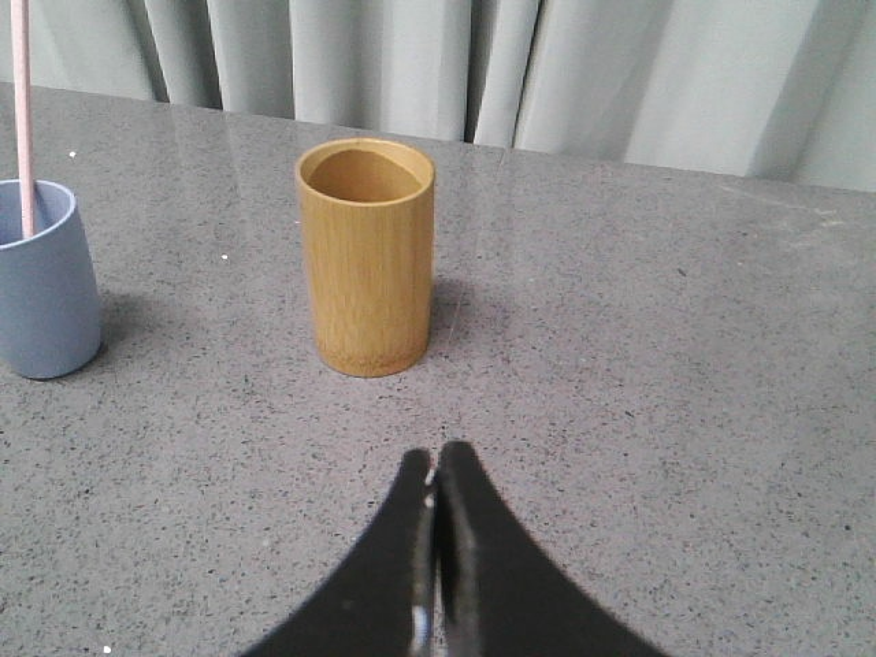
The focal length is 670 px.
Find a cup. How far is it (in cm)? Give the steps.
Location: (366, 190)
Edge pixels: (365, 138), (365, 375)
Size in the image = 375 - 138 = 237 px
Actual size ≈ 14.7 cm
Depth = focal length * actual size / size in the image = 670 * 14.7 / 237 = 41.6 cm
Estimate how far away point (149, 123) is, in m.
0.709
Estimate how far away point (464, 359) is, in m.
0.452
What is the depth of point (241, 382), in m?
0.426
